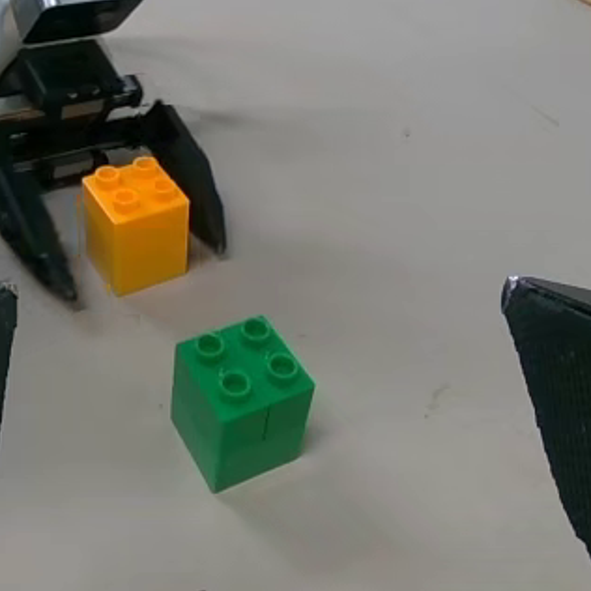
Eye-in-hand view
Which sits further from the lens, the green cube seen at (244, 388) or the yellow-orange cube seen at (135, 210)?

yellow-orange cube

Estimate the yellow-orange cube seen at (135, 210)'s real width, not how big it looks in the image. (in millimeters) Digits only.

40

